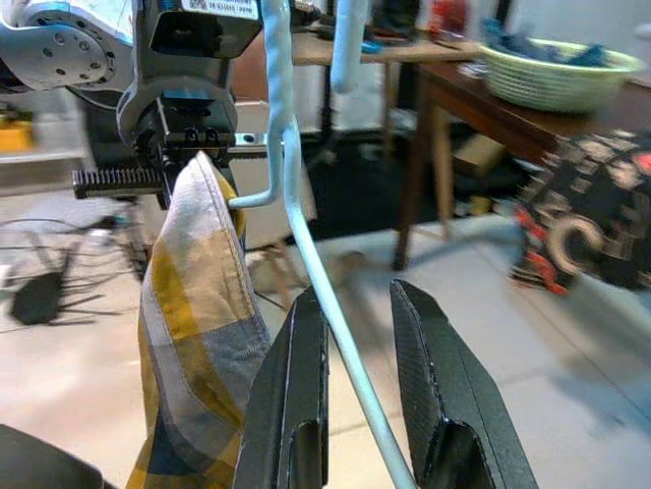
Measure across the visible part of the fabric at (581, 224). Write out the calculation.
True span ~ 22.6 cm
Opposite edges: (581, 137), (581, 272)
Span in the image = 272 - 137 = 135 px
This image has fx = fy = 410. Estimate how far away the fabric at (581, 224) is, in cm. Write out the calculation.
Distance from the camera = focal length * true span / span in the image = 410 * 22.6 / 135 = 68.6 cm
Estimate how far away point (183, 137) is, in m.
0.217
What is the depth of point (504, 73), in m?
0.846
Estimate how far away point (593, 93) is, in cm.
79.4
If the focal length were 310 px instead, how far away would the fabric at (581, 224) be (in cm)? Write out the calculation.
Distance from the camera = focal length * true span / span in the image = 310 * 22.6 / 135 = 51.9 cm
